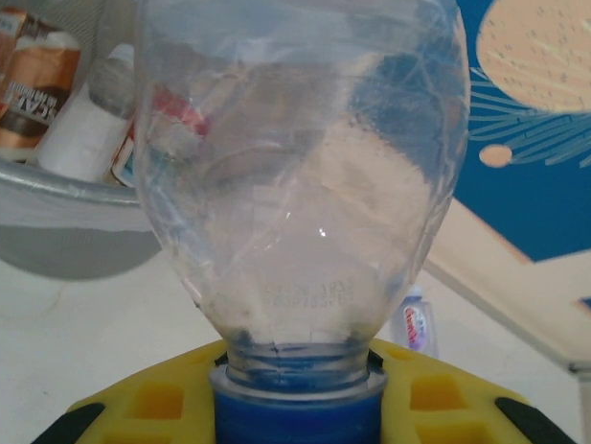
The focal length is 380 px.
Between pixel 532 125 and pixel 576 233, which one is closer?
pixel 532 125

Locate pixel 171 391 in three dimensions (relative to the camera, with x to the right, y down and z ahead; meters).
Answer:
(-0.023, 0.032, 0.071)

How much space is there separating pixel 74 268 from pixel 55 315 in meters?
0.047

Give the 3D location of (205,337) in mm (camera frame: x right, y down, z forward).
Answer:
(-100, 128, 419)

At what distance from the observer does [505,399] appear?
63mm

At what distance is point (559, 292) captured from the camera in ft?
2.092

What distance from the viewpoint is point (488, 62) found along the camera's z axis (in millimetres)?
375

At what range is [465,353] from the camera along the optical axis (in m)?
0.635

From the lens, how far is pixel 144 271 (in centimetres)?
40.7

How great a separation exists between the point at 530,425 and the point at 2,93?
14.18 inches

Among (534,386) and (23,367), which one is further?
(534,386)

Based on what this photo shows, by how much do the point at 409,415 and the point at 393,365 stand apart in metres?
0.017

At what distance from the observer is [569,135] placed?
0.411 m

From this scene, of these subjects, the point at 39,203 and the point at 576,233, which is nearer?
the point at 39,203

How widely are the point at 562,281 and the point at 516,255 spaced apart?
3.82 inches

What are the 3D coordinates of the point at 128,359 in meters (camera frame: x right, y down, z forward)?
(-0.166, 0.136, 0.372)

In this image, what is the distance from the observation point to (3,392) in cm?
31.5

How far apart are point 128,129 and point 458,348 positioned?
593 millimetres

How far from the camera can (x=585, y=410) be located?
0.780 m

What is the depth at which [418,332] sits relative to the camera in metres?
0.525

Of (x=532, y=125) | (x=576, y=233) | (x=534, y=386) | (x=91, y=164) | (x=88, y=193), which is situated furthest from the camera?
(x=534, y=386)

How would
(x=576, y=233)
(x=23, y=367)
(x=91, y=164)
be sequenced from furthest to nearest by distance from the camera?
1. (x=576, y=233)
2. (x=23, y=367)
3. (x=91, y=164)
